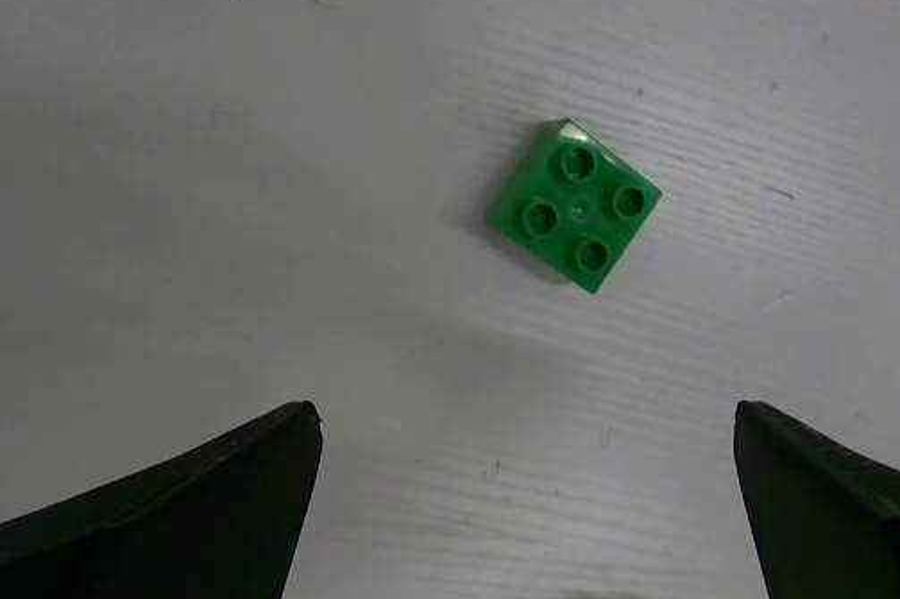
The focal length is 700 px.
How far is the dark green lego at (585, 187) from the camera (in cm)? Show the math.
True span ≈ 3.0 cm
Opposite edges: (539, 254), (610, 151)
Apparent span = √((610 - 539)² + (254 - 151)²) = 125 px
Depth = focal length × true span / apparent span = 700 × 3.0 / 125 = 16.8 cm
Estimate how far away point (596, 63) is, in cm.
18.1
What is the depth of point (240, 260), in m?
0.172
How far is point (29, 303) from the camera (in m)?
0.163
